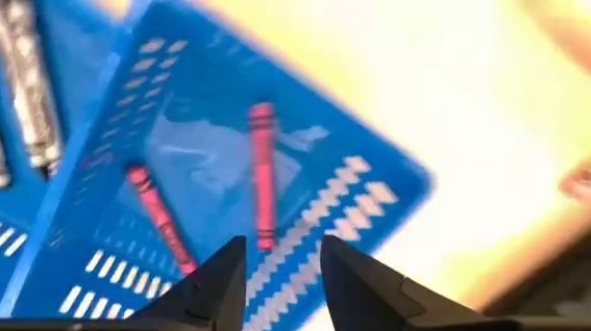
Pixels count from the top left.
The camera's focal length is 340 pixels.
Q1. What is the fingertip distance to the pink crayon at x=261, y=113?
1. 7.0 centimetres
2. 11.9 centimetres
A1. 1

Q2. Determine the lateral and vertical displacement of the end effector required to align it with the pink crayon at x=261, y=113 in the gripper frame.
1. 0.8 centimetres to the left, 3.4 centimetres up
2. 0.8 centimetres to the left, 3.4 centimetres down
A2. 1

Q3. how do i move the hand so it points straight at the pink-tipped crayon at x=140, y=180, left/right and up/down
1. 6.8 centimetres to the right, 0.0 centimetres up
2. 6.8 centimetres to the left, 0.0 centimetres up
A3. 2

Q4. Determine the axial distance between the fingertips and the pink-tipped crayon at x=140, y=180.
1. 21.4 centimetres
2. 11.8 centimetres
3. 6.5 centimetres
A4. 3

